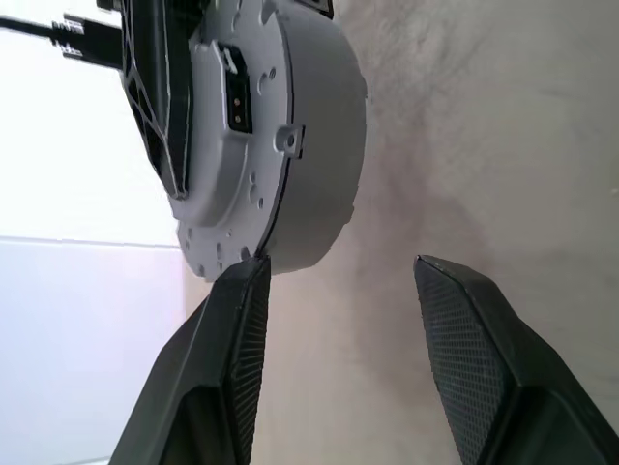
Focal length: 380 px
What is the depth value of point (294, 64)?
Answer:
~8.9 centimeters
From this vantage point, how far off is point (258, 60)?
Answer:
~9.5 centimeters
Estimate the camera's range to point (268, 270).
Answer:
~9.9 centimeters
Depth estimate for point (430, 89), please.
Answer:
~18.5 centimeters
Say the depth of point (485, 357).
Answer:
~6.4 centimeters
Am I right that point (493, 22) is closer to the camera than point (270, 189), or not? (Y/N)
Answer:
N
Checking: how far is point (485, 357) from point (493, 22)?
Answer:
~14.8 centimeters
